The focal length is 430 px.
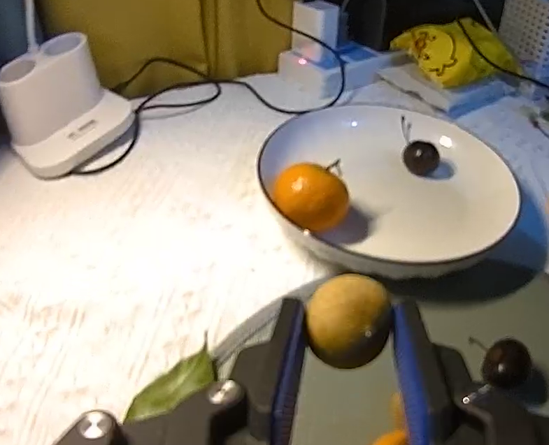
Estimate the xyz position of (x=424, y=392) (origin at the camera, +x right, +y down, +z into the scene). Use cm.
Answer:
(2.9, 3.5, 7.8)

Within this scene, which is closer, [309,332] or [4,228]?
[309,332]

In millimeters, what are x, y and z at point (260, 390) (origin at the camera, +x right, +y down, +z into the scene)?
(-4, 34, 82)

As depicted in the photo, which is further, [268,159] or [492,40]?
[492,40]

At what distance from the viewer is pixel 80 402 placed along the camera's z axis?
0.597 ft

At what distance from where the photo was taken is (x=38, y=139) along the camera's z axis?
1.045ft

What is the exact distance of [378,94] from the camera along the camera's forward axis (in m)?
0.41

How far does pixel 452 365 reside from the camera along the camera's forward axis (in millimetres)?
88

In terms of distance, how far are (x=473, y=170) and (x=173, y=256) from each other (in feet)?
0.74

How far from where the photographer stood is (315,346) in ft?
0.37

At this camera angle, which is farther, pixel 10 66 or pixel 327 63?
pixel 327 63

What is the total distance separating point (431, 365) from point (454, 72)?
1.204ft

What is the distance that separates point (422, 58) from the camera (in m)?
0.39

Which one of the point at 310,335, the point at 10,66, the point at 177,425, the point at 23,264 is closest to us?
the point at 177,425

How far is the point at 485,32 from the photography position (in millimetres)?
417

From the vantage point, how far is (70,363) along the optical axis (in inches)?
7.76

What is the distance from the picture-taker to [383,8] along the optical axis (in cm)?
39.7

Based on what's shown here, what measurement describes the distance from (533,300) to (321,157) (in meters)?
0.18

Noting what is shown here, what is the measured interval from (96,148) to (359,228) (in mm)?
215

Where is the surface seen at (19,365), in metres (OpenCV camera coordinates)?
(-0.140, 0.076, 0.192)

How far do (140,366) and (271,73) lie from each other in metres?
0.35

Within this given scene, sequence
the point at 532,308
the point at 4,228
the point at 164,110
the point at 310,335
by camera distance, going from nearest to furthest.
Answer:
the point at 310,335 → the point at 532,308 → the point at 4,228 → the point at 164,110

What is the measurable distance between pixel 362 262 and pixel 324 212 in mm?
39
